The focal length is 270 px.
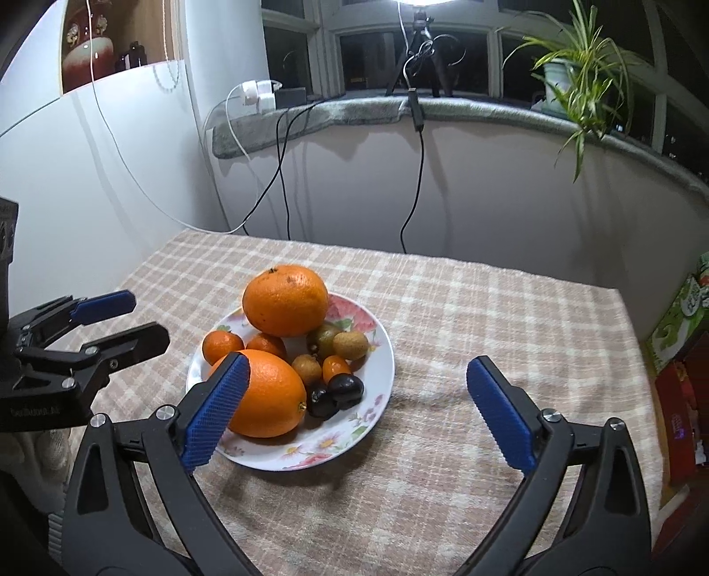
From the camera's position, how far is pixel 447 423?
0.605ft

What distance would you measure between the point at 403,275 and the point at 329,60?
111.8cm

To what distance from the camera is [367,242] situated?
0.554 meters

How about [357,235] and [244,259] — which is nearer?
[244,259]

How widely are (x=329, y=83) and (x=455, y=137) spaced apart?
92.3 cm

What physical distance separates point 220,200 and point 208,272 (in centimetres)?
33.0

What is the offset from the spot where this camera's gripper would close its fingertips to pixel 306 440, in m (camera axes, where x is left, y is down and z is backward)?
(0.036, 0.077, -0.039)

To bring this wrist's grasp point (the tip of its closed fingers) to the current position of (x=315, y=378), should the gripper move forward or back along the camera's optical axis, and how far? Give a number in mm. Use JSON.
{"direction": "forward", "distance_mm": 75}

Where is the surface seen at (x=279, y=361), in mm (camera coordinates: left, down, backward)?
(54, 57, -180)

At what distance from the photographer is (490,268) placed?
32.4cm

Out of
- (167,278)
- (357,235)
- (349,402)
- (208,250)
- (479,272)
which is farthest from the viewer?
(357,235)

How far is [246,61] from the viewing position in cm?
53.2

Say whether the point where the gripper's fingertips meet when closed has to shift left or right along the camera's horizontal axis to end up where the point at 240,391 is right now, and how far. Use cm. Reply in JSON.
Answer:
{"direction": "left", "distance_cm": 5.0}

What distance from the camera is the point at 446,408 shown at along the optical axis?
195 mm

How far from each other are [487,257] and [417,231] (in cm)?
14.6

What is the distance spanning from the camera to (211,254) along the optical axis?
16.44 inches

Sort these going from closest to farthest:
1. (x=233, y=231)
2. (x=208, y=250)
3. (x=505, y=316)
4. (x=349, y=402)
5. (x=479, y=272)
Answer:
(x=349, y=402) < (x=505, y=316) < (x=479, y=272) < (x=208, y=250) < (x=233, y=231)

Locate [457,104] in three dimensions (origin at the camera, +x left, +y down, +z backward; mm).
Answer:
(-152, -264, -330)

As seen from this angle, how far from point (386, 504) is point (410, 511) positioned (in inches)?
0.71

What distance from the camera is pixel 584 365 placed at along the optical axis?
194 mm

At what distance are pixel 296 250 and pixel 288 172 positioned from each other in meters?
0.213

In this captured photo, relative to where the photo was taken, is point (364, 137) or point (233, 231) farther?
point (233, 231)

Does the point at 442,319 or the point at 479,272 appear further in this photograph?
the point at 479,272

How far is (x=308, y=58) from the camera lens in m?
0.869

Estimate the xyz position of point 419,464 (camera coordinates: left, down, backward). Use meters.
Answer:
(-0.046, 0.133, -0.161)

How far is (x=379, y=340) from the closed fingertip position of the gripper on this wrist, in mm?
96

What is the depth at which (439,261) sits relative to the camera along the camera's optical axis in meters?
0.347
